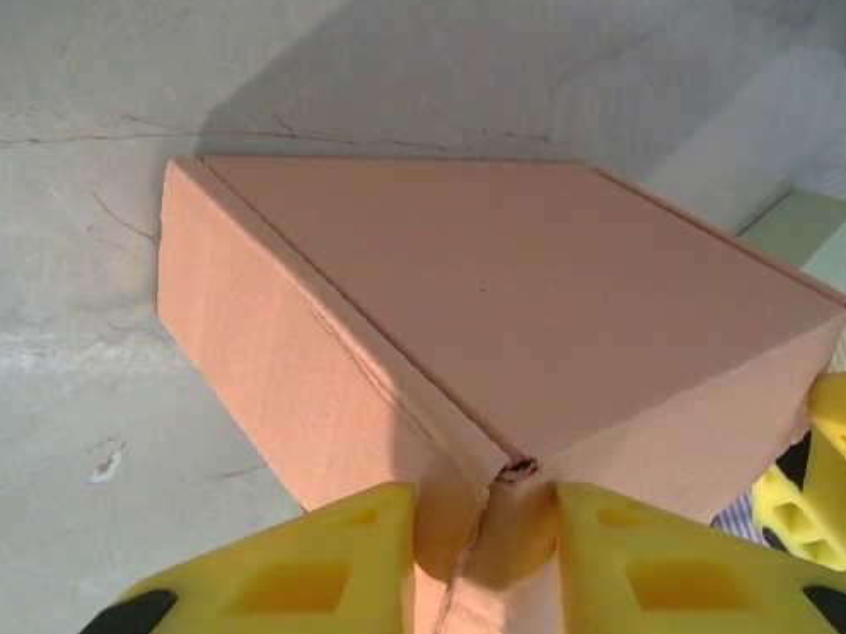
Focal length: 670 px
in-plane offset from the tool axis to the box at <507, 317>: 4 millimetres to the right, then 13 millimetres up.
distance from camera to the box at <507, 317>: 116 millimetres.
